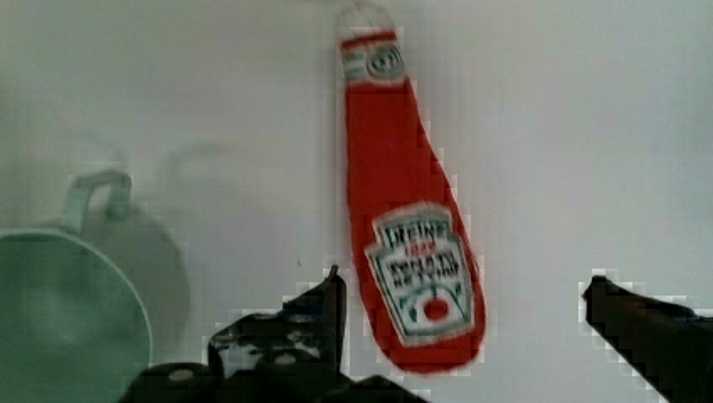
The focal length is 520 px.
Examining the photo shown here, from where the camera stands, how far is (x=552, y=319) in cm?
31.2

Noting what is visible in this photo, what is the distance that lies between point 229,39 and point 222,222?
4.57 inches

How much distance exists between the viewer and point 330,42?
32.9 cm

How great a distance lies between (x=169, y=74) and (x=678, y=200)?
32.7 centimetres

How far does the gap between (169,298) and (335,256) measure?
10.4cm

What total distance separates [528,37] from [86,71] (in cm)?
28.2

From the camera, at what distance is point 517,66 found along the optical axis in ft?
1.084

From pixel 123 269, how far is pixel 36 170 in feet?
0.273

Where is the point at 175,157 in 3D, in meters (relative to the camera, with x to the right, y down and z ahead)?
(-0.117, -0.024, 0.322)

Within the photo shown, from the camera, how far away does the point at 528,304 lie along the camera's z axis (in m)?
0.313

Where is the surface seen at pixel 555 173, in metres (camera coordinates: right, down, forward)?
(0.119, -0.014, 0.323)

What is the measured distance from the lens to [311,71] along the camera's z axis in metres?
0.328

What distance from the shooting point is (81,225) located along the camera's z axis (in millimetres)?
317

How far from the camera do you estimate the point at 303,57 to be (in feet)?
1.077

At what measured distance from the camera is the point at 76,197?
320mm

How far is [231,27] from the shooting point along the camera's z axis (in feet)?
1.084

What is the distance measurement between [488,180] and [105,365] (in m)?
0.253

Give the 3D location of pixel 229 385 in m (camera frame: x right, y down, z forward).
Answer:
(-0.026, 0.037, 0.101)
